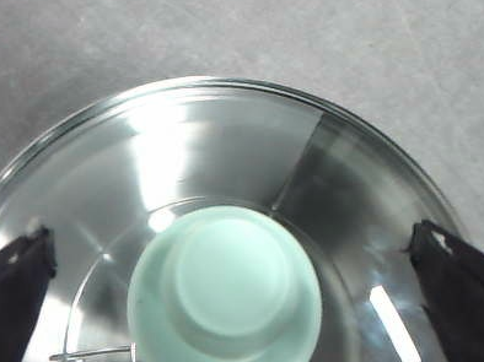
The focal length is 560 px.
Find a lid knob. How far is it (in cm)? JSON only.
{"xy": [225, 304], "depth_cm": 12.4}
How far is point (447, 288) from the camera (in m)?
0.103
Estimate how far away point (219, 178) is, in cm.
22.4
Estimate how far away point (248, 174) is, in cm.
22.3
